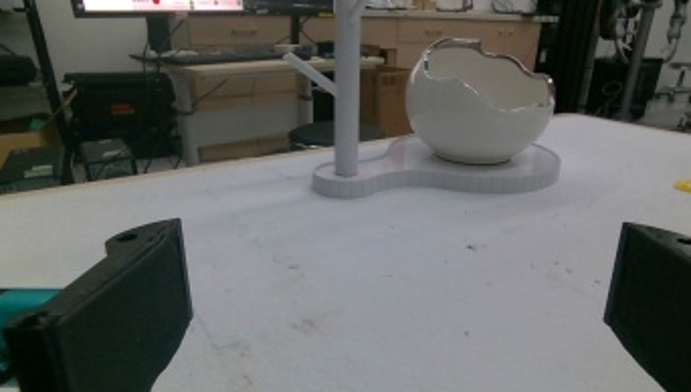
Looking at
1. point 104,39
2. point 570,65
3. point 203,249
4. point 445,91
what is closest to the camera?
point 203,249

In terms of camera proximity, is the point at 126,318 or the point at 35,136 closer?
the point at 126,318

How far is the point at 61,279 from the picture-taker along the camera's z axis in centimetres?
24.0

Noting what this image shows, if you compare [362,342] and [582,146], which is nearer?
[362,342]

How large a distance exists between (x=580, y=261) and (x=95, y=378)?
0.28 meters

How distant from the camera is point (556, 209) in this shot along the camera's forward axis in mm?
349

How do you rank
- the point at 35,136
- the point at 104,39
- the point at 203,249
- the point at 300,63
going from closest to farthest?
the point at 203,249, the point at 300,63, the point at 35,136, the point at 104,39

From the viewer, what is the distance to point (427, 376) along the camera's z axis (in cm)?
17.6

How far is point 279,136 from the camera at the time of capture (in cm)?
205.3

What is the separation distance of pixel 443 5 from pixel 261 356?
3113mm

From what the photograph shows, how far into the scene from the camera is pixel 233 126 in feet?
6.25

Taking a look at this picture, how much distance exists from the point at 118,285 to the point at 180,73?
143.1cm

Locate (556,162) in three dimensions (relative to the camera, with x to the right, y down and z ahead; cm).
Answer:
(20.7, -3.3, 42.7)

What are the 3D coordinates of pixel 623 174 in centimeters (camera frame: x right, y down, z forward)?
(28.1, -2.1, 43.7)

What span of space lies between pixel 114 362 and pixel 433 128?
1.162ft

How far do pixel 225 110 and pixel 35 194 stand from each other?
5.135 feet

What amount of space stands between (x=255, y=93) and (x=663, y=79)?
4.00 metres

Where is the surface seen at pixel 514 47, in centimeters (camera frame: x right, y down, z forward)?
(119.4, -104.9, 310.5)

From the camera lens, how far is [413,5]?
2747mm

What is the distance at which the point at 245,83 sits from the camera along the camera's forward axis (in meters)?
1.88

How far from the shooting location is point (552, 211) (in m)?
0.34

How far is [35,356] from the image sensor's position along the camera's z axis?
0.05 m

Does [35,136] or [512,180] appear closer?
[512,180]
